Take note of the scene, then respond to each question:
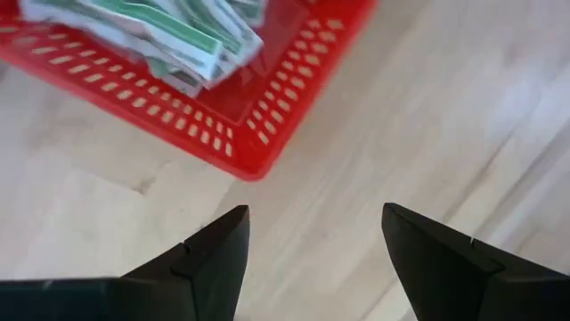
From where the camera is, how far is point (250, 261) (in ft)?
0.777

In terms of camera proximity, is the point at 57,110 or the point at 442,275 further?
the point at 57,110

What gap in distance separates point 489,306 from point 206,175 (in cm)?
17.5

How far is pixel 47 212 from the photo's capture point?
0.610 ft

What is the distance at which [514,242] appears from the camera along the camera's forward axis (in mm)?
305

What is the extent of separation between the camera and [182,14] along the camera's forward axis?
0.137 m

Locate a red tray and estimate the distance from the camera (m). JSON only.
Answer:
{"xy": [266, 106], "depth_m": 0.172}

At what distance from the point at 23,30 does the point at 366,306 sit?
0.324m

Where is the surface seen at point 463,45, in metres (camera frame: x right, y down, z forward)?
(0.129, -0.086, 0.210)

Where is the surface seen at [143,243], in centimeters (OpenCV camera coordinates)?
(-10.5, 5.9, 21.0)

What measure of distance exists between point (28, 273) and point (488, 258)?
0.876 feet

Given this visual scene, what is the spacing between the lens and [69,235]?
0.195 metres

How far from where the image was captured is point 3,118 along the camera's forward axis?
0.161m

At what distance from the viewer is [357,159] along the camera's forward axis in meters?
0.224

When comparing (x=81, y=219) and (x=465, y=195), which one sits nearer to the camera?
(x=81, y=219)

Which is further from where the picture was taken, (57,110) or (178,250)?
(57,110)

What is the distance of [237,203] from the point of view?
215 mm
